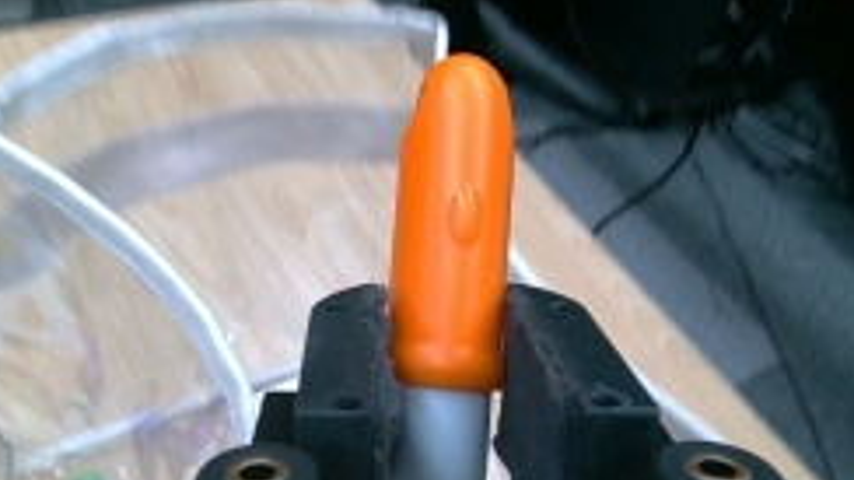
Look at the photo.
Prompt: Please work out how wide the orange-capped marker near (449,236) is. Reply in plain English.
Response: To grasp the orange-capped marker near (449,236), the gripper must open about 1.7cm.

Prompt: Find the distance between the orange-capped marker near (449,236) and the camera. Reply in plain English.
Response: Measured from the camera, the orange-capped marker near (449,236) is 10.7cm away.

